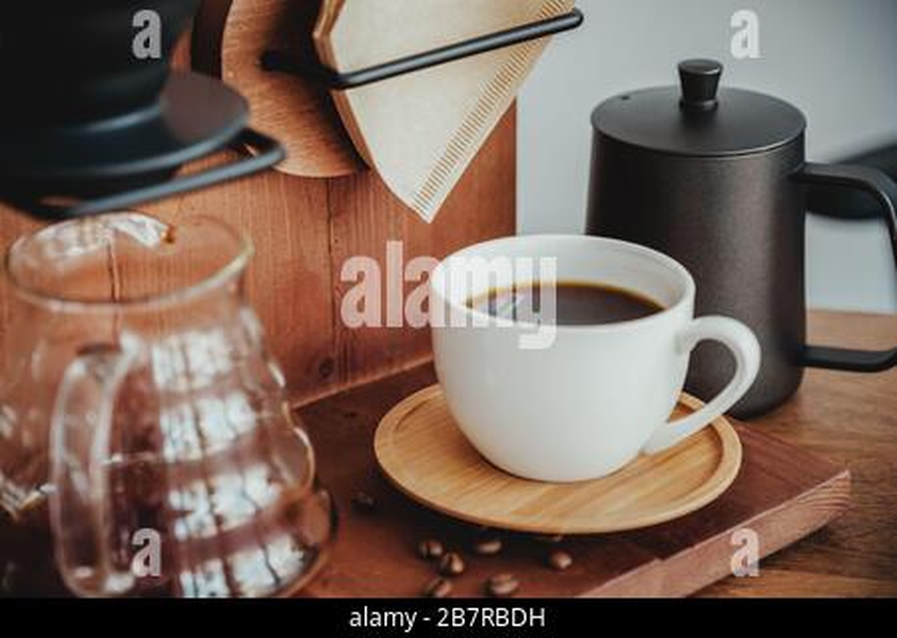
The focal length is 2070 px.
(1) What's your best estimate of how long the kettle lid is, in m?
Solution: 0.088 metres
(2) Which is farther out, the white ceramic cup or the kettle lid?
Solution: The kettle lid
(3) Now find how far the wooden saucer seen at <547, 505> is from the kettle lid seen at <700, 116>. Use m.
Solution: 0.195 metres
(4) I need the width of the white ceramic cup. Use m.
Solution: 0.117 metres
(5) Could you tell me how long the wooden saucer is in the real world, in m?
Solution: 0.128 metres
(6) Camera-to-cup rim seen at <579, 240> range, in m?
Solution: 0.810 metres
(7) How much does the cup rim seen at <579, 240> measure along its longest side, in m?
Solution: 0.097 metres
